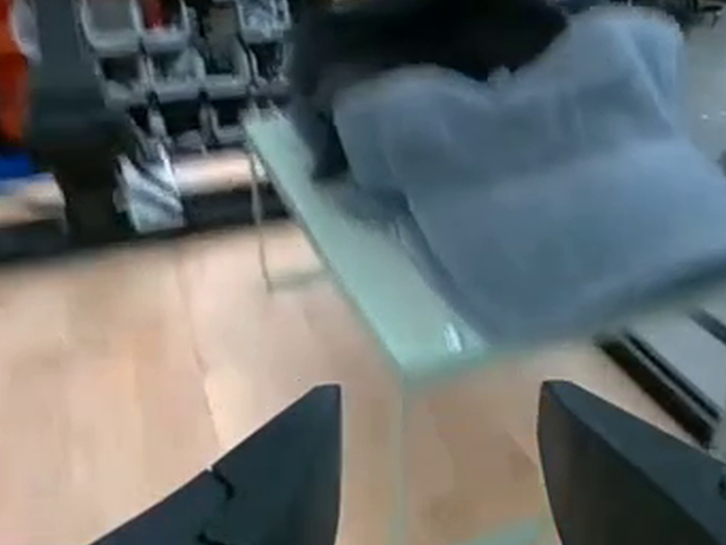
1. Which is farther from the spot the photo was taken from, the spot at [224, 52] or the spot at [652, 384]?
Probably the spot at [224, 52].
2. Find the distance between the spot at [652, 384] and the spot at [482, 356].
Close to 0.247 metres.
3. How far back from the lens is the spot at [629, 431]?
That's 0.083 metres.
